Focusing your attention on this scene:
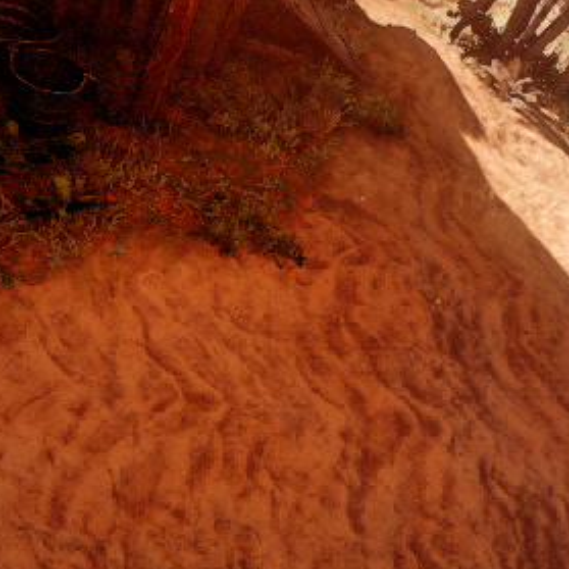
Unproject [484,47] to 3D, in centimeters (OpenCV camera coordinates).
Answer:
(287, -345, 935)

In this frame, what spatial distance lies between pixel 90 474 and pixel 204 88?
11.1 ft

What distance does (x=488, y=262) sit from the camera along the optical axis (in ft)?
17.5

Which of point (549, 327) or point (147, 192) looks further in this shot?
point (549, 327)

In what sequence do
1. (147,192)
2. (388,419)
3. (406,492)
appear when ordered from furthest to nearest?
(147,192)
(388,419)
(406,492)

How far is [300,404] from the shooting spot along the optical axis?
3.56m

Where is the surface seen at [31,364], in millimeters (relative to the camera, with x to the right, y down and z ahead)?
(-1178, 360, 3008)

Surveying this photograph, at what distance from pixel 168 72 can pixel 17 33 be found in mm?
1313

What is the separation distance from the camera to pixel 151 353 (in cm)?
336

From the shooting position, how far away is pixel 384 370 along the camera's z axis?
13.1 ft

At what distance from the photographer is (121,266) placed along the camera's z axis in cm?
365

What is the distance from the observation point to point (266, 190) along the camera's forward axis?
4.61 m

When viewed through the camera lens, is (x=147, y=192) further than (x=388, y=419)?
Yes

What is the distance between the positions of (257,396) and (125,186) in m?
1.60

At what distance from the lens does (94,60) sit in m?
4.77

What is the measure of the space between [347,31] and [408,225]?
9.08 feet

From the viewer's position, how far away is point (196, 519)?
2.86m

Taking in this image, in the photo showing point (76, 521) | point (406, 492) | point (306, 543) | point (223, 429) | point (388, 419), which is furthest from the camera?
point (388, 419)

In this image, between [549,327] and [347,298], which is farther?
[549,327]

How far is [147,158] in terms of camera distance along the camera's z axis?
437 cm

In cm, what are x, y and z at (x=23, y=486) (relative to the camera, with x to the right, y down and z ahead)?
(-106, 80, 265)

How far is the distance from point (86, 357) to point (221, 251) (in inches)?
47.4

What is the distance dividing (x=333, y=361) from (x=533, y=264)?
2.62 metres
